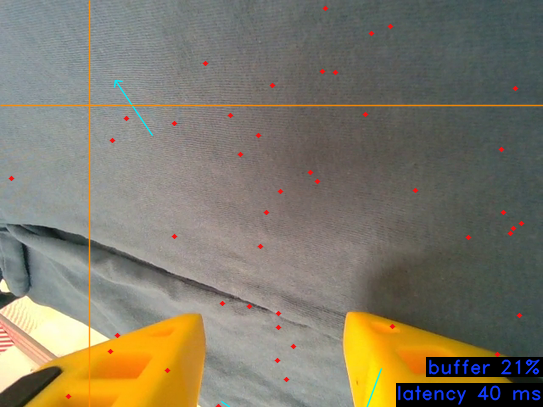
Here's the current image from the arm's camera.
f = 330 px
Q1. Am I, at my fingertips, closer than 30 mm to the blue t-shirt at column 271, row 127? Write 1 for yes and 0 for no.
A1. 0

